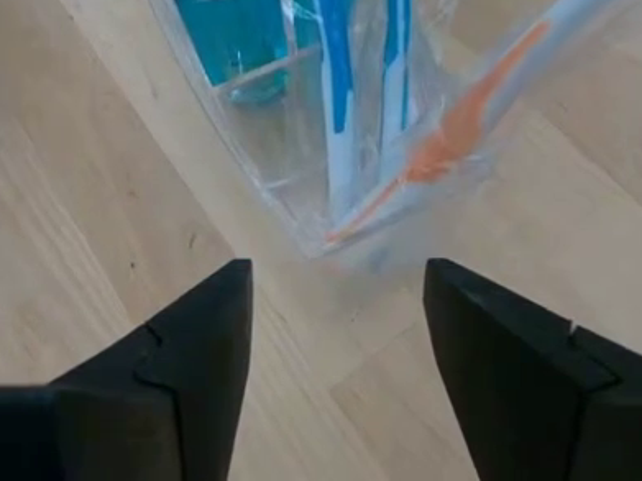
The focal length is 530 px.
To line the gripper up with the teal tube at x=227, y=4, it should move 3.0 cm to the left and 5.1 cm up.
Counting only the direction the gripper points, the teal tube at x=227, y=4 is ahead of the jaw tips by 9.1 cm.
